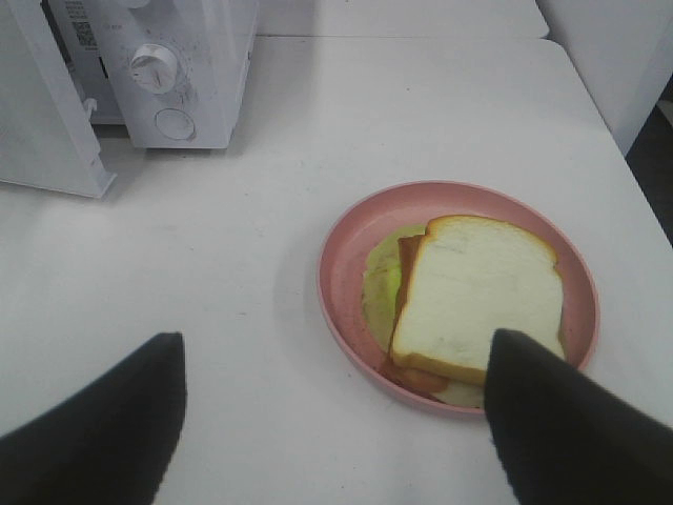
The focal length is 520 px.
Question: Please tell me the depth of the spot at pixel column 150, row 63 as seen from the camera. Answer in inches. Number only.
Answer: 16.7

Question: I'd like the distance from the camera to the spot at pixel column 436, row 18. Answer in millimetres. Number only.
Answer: 718

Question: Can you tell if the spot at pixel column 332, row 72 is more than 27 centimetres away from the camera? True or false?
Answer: true

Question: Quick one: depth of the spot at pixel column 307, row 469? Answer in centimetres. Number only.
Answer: 33.7

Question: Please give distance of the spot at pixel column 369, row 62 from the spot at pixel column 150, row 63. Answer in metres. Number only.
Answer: 0.298

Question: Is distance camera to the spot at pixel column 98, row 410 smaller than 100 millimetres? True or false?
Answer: true

